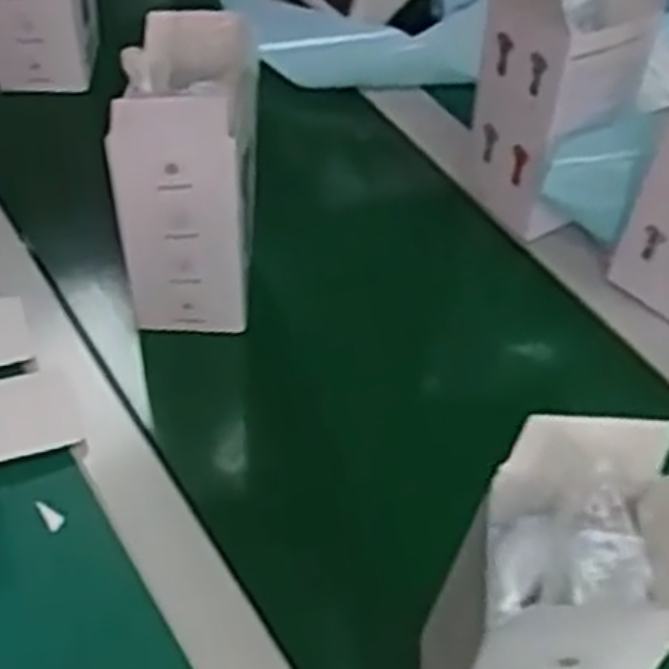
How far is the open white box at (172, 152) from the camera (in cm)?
66.2
